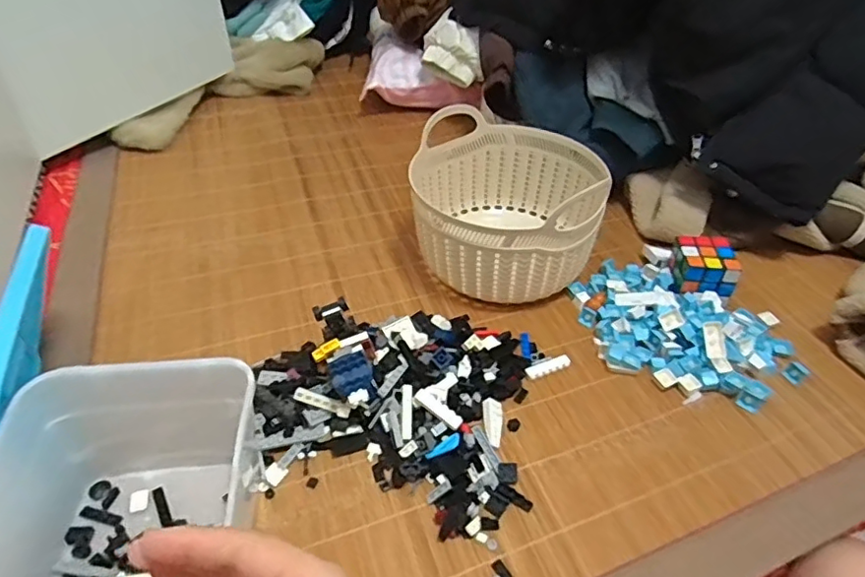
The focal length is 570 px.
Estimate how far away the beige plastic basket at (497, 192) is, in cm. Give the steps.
Endpoints: (407, 181), (611, 181)
Real size ≈ 24.0 cm
Size in pixels = 611 − 407 = 204 px
Distance = focal length × real size ÷ size in pixels = 570 × 24.0 ÷ 204 = 67.1 cm
